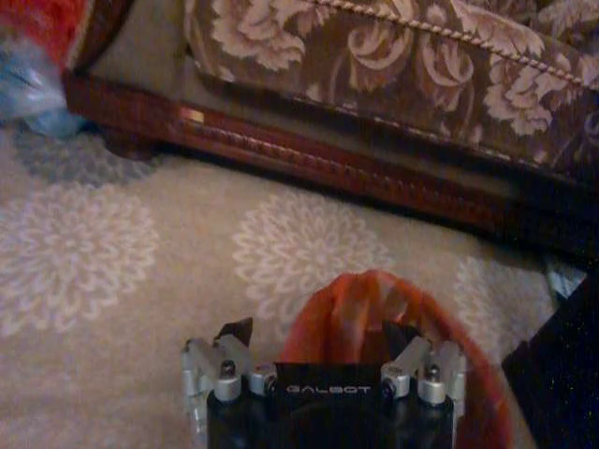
Along the camera's viewing axis, the point at <540, 285> is 99 centimeters out.
Out of the point at <420, 109> and the bag at pixel <374, 313>, closest to the camera is the bag at pixel <374, 313>.
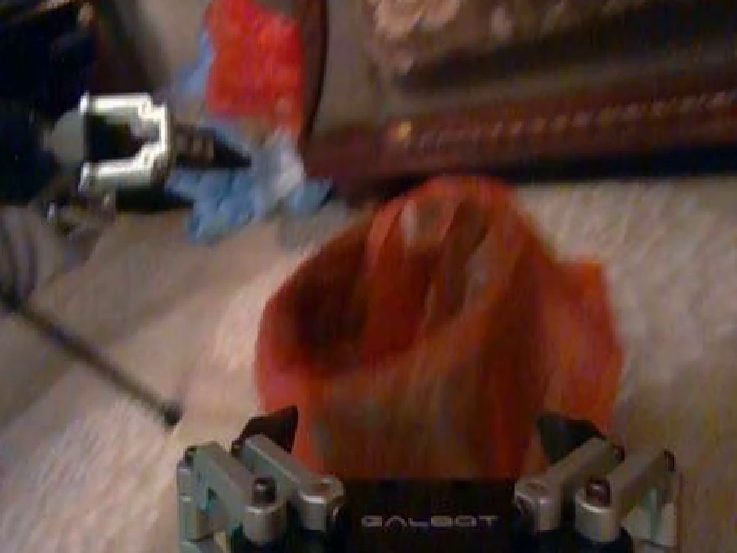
Along the camera's viewing axis, the point at <80, 520> is 74 centimeters out.
Out of the point at <485, 132> and the point at <268, 51>, closest to the camera is the point at <485, 132>.
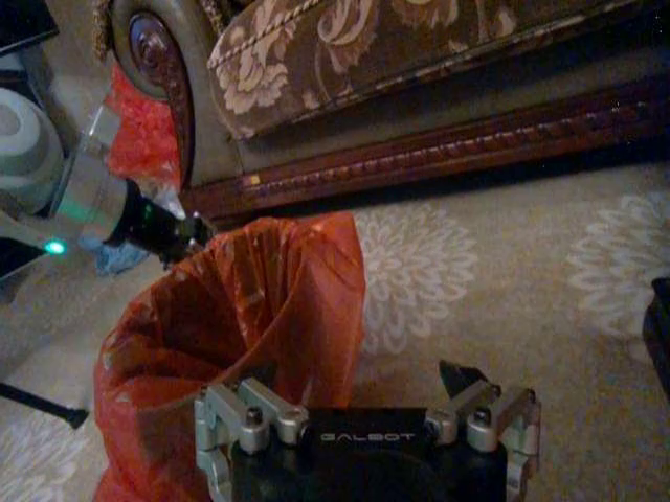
Along the camera's viewing axis, the point at <73, 105> is 204 centimeters out.
Out of the garbage bag at pixel <246, 314> and the point at <398, 332>, closest to the camera is the garbage bag at pixel <246, 314>.
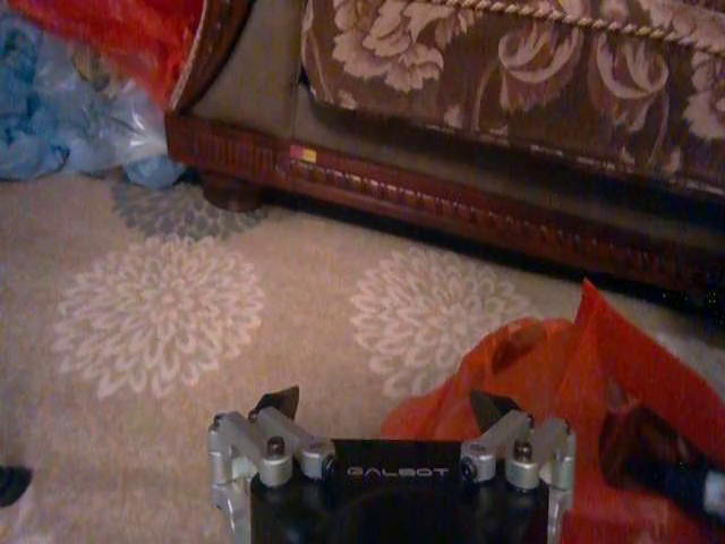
Along the camera's viewing axis, the point at <705, 231> is 80 centimeters out.
